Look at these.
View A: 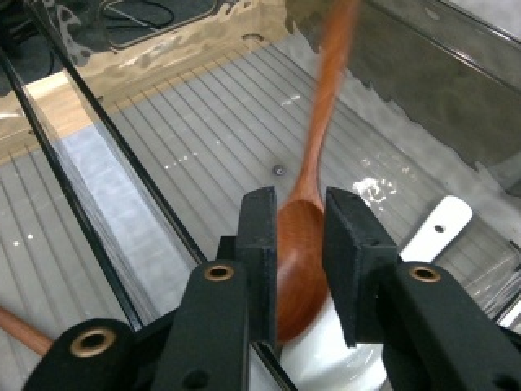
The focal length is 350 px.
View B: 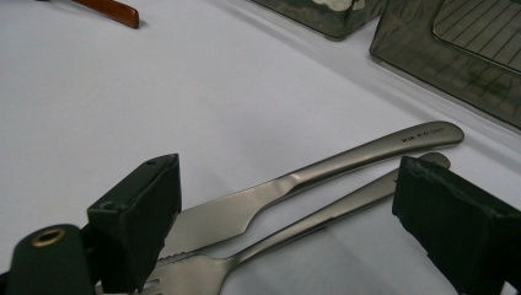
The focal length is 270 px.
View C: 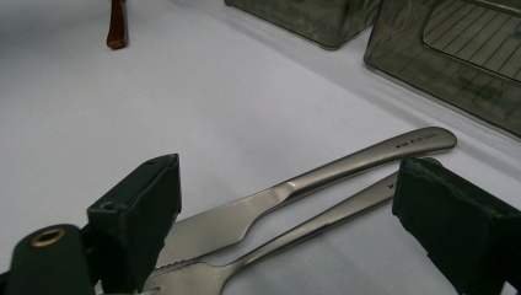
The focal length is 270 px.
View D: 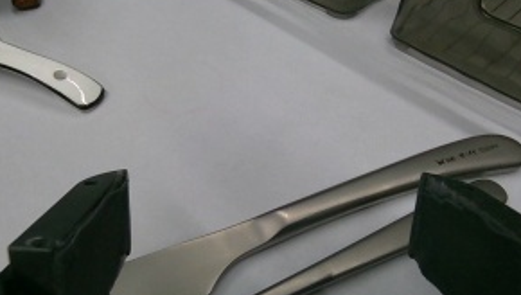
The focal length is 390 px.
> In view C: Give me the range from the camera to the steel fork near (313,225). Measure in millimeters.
128 millimeters.
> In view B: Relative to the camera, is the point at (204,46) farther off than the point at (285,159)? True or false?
True.
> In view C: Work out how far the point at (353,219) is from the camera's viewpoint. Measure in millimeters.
It's 132 millimeters away.
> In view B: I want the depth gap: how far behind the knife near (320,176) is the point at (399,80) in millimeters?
48 millimeters.
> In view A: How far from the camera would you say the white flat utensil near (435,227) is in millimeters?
That's 191 millimeters.
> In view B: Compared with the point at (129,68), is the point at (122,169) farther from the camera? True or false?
False.
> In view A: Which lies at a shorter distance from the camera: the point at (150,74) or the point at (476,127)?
The point at (476,127).
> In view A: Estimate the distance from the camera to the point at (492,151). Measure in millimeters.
I'd estimate 177 millimeters.
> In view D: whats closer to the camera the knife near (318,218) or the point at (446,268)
The closer one is the point at (446,268).
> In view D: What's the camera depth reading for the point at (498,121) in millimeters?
Approximately 180 millimeters.
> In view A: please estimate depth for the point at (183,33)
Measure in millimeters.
255 millimeters or so.
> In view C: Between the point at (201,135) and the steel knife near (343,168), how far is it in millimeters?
Just about 90 millimeters.
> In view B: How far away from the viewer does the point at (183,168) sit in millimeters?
Maybe 148 millimeters.
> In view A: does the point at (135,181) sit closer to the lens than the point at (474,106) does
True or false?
False.
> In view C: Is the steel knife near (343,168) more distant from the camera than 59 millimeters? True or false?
True.
